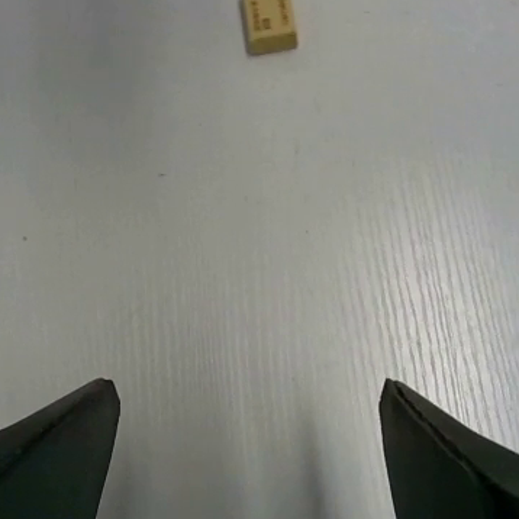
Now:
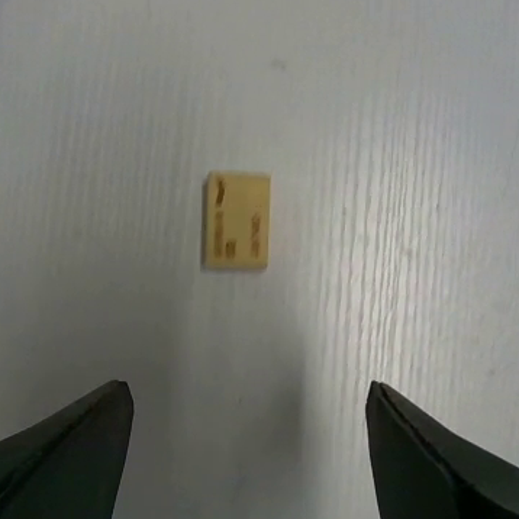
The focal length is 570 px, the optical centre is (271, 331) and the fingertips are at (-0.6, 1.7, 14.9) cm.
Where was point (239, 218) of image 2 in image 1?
[268, 1]
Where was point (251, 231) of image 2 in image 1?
[279, 9]
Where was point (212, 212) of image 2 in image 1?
[248, 2]
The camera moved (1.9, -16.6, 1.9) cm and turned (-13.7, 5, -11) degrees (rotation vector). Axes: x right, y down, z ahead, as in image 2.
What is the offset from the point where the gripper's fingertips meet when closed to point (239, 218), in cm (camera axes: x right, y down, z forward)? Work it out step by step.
Same point in image 1: (268, 1)
Lens distortion: small
Corrected for the turn = (268, 1) rotated by (13.7, -5, 11) degrees = (303, -212)
Disparity in y = -212 − 218 = -430 px
Pixels from centre = -212 − 331 = -543 px
Depth = (focal length × move down − pixels from centre × move ahead) / disparity = (570 × (-16.6) − (-543) × 1.9) / (-430) = (-9462 − (-1031.7)) / (-430) = -8430.3 / (-430) = 19.6 cm
Right of the camera = (x − centre x) × depth / focal length = (239 − 271) × 19.6 / 570 = -1.1 cm
Down from the camera = (y − centre y) × depth / focal length = (218 − 331) × 19.6 / 570 = -3.9 cm
Offset = (right, down, depth) − fingertips = (-1.1, -3.9, 19.6) − (-0.6, 1.7, 14.9) = (-0.5, -5.6, 4.7) cm
Between the fingers? no
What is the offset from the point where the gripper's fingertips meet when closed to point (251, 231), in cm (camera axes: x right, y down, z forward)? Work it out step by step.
Same point in image 1: (279, 9)
Lens distortion: small
Corrected for the turn = (279, 9) rotated by (13.7, -5, 11) degrees = (314, -197)
Disparity in y = -197 − 231 = -428 px
Pixels from centre = -197 − 331 = -528 px
Depth = (focal length × move down − pixels from centre × move ahead) / disparity = (570 × (-16.6) − (-528) × 1.9) / (-428) = (-9462 − (-1003.2)) / (-428) = -8458.8 / (-428) = 19.8 cm
Right of the camera = (x − centre x) × depth / focal length = (251 − 271) × 19.8 / 570 = -0.7 cm
Down from the camera = (y − centre y) × depth / focal length = (231 − 331) × 19.8 / 570 = -3.5 cm
Offset = (right, down, depth) − fingertips = (-0.7, -3.5, 19.8) − (-0.6, 1.7, 14.9) = (-0.1, -5.2, 4.9) cm
Between the fingers? no
